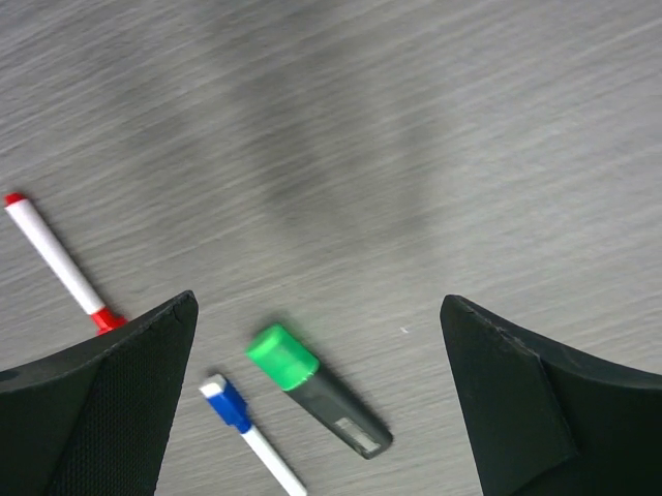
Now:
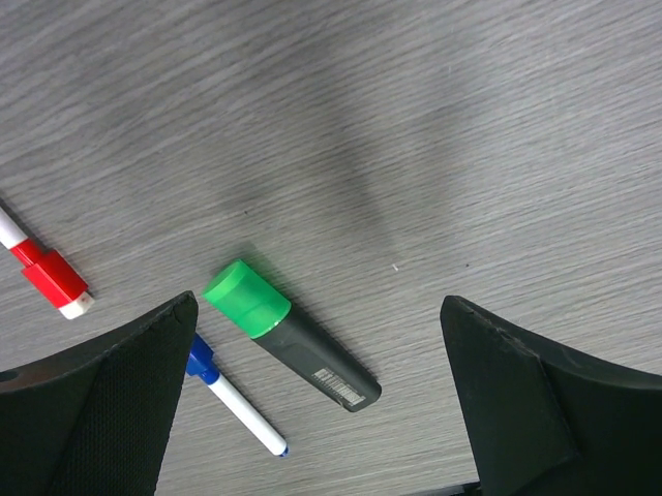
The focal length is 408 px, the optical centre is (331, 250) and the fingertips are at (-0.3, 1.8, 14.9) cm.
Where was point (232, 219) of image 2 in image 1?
[272, 291]
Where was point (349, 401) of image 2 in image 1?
[365, 448]
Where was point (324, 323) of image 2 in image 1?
[344, 378]
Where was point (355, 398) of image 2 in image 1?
[370, 445]
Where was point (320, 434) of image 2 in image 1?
[337, 482]
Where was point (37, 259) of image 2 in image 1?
[111, 323]
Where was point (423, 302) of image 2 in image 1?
[428, 359]
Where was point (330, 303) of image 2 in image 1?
[350, 360]
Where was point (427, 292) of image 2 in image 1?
[431, 351]
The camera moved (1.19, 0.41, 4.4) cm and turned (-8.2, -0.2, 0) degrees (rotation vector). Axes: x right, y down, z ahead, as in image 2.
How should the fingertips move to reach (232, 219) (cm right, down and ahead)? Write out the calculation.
Match in image 1: (272, 291)
Lens distortion: small
With the camera's turn undone = (272, 291) rotated by (8.2, 0.2, 0) degrees = (274, 232)
Parallax in x = 274 - 232 = 42 px
Pixels from centre = 274 - 331 = -57 px
Depth = (focal length * move right - pixels from centre * move ahead) / parallax = (408 * 1.19 - (-57) * 4.4) / 42 = (485.52 - (-250.8)) / 42 = 736.32 / 42 = 17.5 cm
Right of the camera = (x - centre x) * depth / focal length = (232 - 331) * 17.5 / 408 = -4.2 cm
Down from the camera = (y - centre y) * depth / focal length = (219 - 250) * 17.5 / 408 = -1.3 cm
Offset = (right, down, depth) - fingertips = (-4.2, -1.3, 17.5) - (-0.3, 1.8, 14.9) = (-3.9, -3.1, 2.6) cm
Between the fingers? no
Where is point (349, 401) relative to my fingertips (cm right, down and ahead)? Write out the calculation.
Match in image 1: (365, 448)
Lens distortion: small, but the point shifts too little to triangulate reliably
Depth ~ 21.1 cm
Right of the camera = (x - centre x) * depth / focal length = (349 - 331) * 21.1 / 408 = 0.9 cm
Down from the camera = (y - centre y) * depth / focal length = (401 - 250) * 21.1 / 408 = 7.8 cm
Offset = (right, down, depth) - fingertips = (0.9, 7.8, 21.1) - (-0.3, 1.8, 14.9) = (1.2, 6.0, 6.2) cm
Between the fingers? no
